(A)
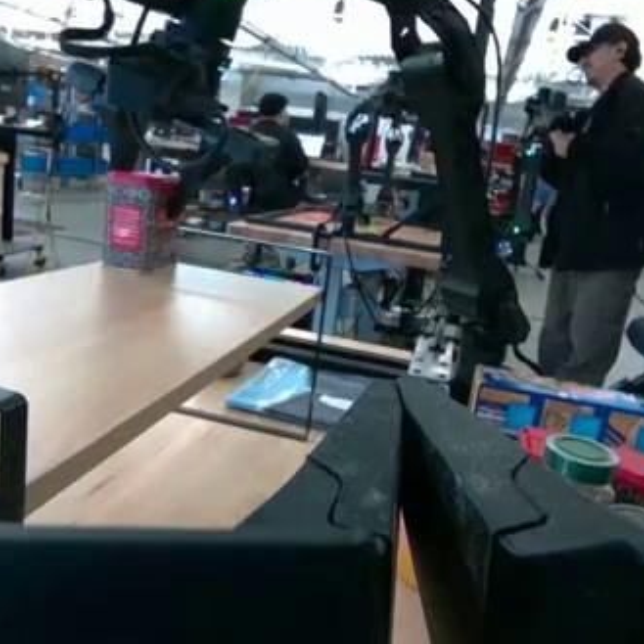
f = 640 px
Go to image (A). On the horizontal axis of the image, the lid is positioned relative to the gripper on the right.
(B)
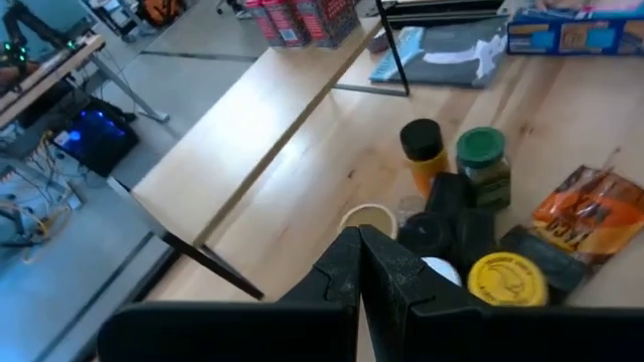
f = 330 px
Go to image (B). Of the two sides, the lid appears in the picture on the right.
